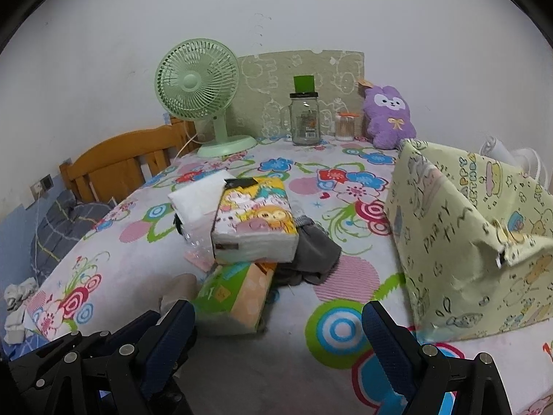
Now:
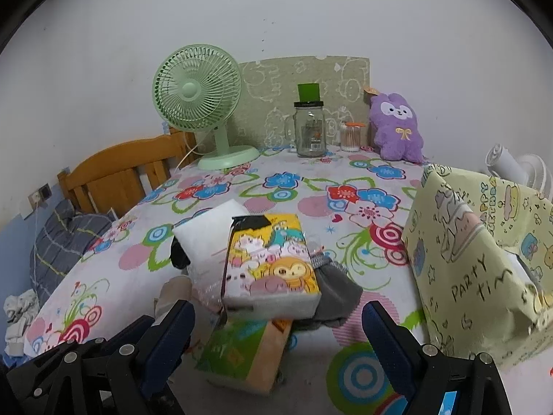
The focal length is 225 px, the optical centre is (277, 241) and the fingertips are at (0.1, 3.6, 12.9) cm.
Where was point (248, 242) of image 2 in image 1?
[237, 196]
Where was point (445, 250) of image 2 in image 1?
[416, 209]
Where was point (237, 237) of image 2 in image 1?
[228, 192]
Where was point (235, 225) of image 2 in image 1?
[227, 186]
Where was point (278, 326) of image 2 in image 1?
[261, 268]
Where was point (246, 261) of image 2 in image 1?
[234, 209]
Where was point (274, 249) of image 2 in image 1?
[259, 200]
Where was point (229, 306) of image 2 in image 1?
[217, 242]
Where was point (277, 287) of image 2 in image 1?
[260, 226]
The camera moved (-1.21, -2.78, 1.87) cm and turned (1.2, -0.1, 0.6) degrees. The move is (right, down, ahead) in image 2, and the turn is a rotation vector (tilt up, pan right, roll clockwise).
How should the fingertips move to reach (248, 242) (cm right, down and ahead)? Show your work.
In image 1: (237, 196)
Lens distortion: small
Corrected for the turn = (237, 196) rotated by (-1.2, 0.1, -0.6) degrees = (237, 201)
Parallax in y = 201 - 242 = -41 px
Pixels from centre = 201 - 241 = -40 px
Depth = (focal length * move down - pixels from centre * move ahead) / parallax = (225 * (-2.78) - (-40) * 1.87) / (-41) = (-625.5 - (-74.8)) / (-41) = -550.7 / (-41) = 13.4 cm
Right of the camera = (x - centre x) * depth / focal length = (248 - 277) * 13.4 / 225 = -1.7 cm
Down from the camera = (y - centre y) * depth / focal length = (242 - 241) * 13.4 / 225 = 0.1 cm
Offset = (right, down, depth) - fingertips = (-1.7, 0.1, 13.4) - (0.1, 3.6, 12.9) = (-1.8, -3.5, 0.5) cm
Between the fingers? no
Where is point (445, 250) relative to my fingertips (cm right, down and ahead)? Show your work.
In image 1: (416, 209)
Lens distortion: too large to triangulate
Depth ~ 11.9 cm
Right of the camera ~ 11.2 cm
Down from the camera ~ 0.6 cm
Offset = (right, down, depth) - fingertips = (11.2, 0.6, 11.9) - (0.1, 3.6, 12.9) = (11.1, -3.0, -1.0) cm
Between the fingers? no
